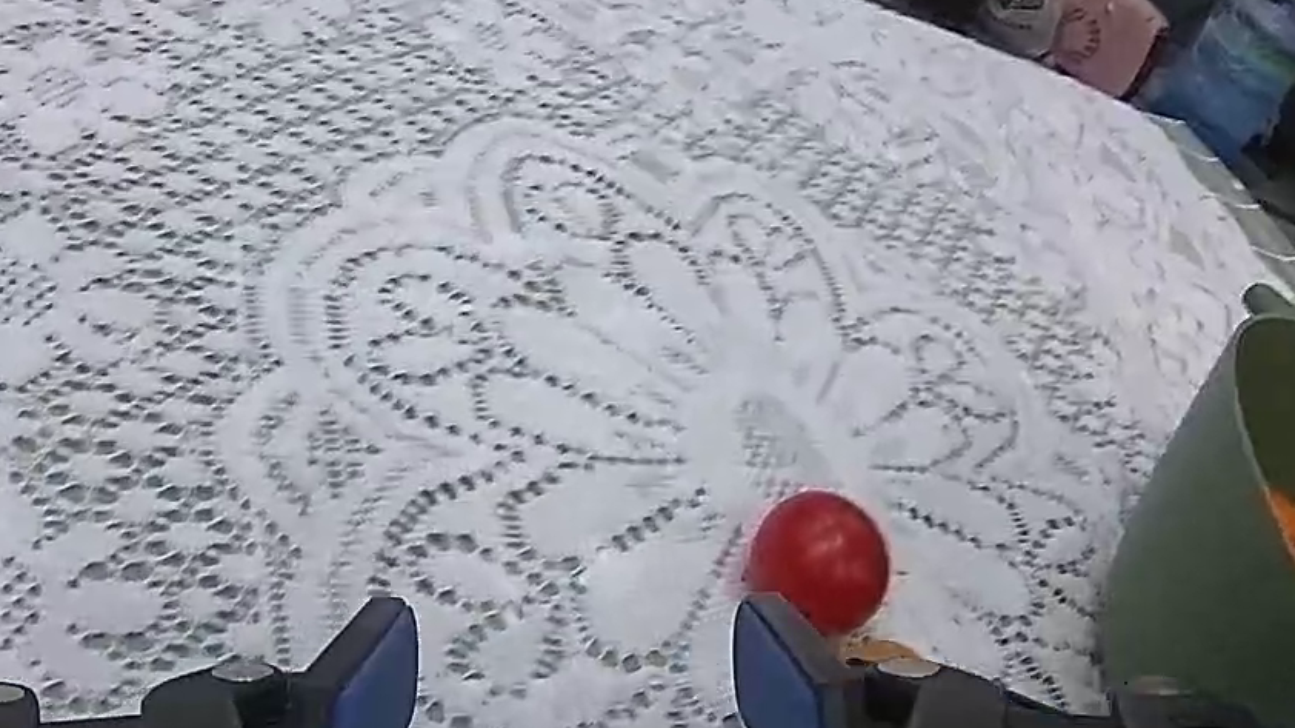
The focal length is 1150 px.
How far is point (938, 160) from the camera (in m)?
0.458
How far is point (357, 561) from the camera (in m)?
0.207
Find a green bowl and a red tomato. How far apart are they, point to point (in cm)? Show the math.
Green bowl: at (1214, 602), depth ≈ 20.7 cm
Red tomato: at (820, 554), depth ≈ 22.8 cm
Gap across the image ≈ 8.3 cm
Depth gap = 22.8 − 20.7 = 2.1 cm
Straight-line distance = √(gap across the image² + depth gap²) = √(8.3² + 2.1²) = 8.6 cm
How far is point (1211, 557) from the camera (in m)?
0.211
